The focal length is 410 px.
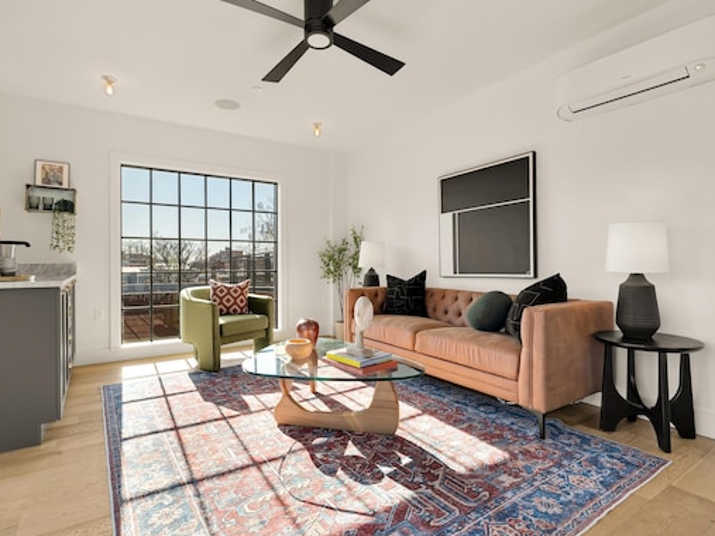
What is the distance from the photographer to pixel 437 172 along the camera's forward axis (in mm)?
4398

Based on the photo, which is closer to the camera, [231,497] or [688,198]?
[231,497]

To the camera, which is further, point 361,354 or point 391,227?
point 391,227

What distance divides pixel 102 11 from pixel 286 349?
2.44 m

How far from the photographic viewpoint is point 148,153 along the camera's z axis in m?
4.49

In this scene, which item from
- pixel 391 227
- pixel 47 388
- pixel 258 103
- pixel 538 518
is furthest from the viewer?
pixel 391 227

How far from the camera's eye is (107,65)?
3.24 m

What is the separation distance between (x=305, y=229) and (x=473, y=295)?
2.65 metres

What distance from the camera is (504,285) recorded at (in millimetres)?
3731

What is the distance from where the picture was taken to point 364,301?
2442 millimetres

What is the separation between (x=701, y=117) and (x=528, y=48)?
1257mm

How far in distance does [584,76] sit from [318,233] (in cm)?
362

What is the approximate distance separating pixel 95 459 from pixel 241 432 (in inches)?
30.4

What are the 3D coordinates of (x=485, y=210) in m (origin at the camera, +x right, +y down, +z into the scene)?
(1.20, -0.53, 3.86)

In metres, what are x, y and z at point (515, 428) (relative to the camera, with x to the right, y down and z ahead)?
(0.98, 1.00, 2.59)

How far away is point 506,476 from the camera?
6.59 ft

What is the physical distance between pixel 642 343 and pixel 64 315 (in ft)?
11.9

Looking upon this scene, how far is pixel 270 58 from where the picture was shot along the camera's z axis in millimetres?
3226

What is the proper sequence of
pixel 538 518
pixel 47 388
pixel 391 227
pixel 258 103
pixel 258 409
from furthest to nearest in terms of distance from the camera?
pixel 391 227 → pixel 258 103 → pixel 258 409 → pixel 47 388 → pixel 538 518

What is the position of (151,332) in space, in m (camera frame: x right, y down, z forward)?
(-2.39, 0.74, 4.68)

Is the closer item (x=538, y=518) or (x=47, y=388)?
(x=538, y=518)

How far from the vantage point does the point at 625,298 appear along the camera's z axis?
2506 mm

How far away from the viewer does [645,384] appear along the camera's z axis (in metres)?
2.78
